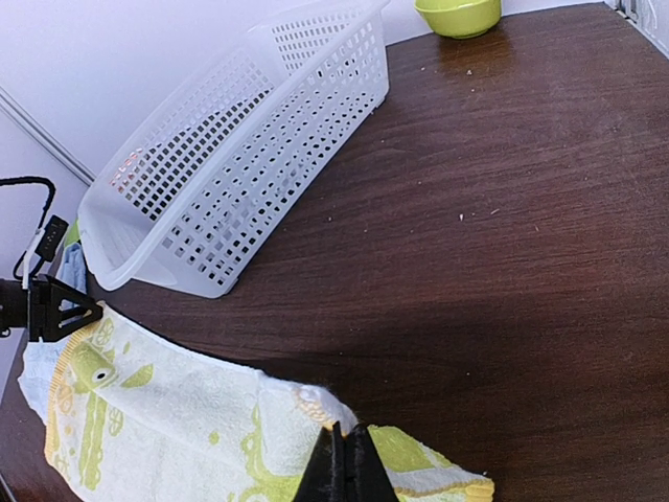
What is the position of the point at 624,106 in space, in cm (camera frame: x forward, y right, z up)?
(21.1, 23.6, 11.8)

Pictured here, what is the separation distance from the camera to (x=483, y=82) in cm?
30.1

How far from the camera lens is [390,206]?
0.266 m

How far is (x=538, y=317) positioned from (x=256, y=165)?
208mm

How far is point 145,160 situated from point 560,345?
452 millimetres

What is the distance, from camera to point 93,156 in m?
0.725

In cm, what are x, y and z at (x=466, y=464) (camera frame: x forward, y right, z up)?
(14.8, 6.4, -10.9)

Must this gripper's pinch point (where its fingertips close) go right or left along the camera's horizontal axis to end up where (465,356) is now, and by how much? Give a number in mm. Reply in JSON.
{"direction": "right", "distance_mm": 68}

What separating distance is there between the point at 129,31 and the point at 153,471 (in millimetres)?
639

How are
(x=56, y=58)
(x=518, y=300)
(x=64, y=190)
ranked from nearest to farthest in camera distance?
1. (x=518, y=300)
2. (x=56, y=58)
3. (x=64, y=190)

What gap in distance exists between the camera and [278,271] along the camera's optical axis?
0.925ft

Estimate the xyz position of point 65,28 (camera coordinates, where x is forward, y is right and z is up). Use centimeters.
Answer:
(43.5, -51.7, 41.5)

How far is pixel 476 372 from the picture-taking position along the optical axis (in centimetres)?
17.3

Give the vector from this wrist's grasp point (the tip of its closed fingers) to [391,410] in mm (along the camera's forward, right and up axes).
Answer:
(91, 27, -35)

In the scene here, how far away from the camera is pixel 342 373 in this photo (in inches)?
8.23

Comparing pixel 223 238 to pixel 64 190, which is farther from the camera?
pixel 64 190

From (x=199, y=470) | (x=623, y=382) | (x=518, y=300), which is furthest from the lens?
(x=199, y=470)

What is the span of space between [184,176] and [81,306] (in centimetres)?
22.1

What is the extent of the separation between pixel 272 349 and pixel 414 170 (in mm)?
175

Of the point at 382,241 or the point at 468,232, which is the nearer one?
the point at 468,232

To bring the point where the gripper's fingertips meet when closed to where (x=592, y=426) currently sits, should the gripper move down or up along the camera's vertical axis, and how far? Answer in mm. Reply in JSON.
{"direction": "down", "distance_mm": 33}

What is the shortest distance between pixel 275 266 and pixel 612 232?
0.249 meters

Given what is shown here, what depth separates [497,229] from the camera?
21.4cm

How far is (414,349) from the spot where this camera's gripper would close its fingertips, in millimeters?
113

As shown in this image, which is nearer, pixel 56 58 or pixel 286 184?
pixel 286 184

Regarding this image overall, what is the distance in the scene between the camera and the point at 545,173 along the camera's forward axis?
218mm

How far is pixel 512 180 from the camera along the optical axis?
0.228m
